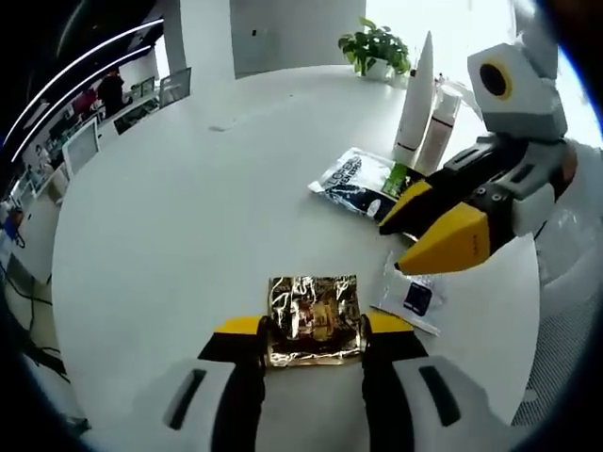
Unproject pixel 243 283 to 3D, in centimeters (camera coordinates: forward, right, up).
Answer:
(13.8, -4.6, -4.3)

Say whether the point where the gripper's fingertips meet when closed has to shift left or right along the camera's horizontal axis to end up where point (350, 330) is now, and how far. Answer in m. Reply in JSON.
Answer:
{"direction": "right", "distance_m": 0.031}

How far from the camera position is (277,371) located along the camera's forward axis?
0.328 ft

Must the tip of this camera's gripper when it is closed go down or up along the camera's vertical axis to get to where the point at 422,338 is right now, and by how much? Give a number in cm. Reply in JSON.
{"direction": "down", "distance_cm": 3.0}

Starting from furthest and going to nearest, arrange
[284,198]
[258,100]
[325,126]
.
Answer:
1. [258,100]
2. [325,126]
3. [284,198]

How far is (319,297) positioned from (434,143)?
0.679 feet

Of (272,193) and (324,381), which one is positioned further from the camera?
(272,193)

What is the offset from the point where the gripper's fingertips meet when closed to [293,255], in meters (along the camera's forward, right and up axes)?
(0.030, -0.007, 0.028)

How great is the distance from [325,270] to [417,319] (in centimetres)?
8.1

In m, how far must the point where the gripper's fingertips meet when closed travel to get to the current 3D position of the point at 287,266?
0.033

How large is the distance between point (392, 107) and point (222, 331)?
558 millimetres

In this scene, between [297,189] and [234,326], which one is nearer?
[234,326]

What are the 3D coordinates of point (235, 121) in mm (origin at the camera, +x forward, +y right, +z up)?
(337, -139, 208)

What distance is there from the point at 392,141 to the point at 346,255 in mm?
231

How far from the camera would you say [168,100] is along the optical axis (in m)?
1.325

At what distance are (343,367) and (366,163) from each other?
0.708ft

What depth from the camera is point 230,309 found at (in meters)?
0.125

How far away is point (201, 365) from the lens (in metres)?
0.055

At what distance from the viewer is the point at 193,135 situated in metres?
0.312

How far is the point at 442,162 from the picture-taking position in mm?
250

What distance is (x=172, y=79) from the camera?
3.974ft

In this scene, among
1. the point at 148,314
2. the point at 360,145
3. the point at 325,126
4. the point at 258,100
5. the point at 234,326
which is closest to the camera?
the point at 234,326

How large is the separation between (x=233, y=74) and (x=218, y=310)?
10.283 feet

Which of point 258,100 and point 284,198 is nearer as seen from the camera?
point 284,198

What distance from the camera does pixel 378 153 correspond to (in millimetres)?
251

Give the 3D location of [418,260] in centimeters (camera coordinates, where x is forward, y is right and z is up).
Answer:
(7.9, 5.1, -1.5)

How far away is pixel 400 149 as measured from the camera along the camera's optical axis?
21.2 centimetres
